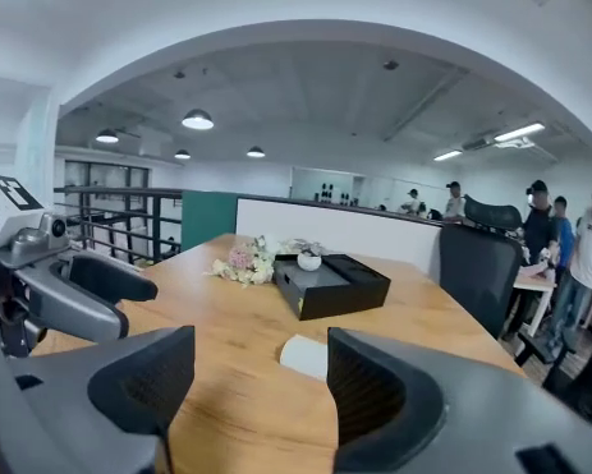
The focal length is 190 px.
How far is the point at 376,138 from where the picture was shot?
5114 mm

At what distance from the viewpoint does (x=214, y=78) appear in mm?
2875

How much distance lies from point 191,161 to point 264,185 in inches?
104.08

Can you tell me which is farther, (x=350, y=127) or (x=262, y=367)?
(x=350, y=127)

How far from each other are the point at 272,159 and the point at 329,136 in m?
1.744

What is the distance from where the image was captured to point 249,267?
525 millimetres

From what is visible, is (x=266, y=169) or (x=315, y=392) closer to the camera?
(x=315, y=392)

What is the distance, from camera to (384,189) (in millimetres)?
5408

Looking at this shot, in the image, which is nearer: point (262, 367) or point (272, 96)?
point (262, 367)

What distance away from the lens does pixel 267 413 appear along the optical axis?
7.58 inches

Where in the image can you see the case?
(302,357)

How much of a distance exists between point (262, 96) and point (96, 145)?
4.893m

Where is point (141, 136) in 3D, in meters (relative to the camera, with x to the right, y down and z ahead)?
(-4.291, -2.958, 4.035)

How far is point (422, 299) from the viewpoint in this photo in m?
0.579

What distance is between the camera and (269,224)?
3.324 ft

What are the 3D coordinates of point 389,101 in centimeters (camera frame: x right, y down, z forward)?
(207.5, -281.3, 352.5)

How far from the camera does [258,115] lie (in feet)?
14.690

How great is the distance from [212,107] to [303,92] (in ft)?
7.351
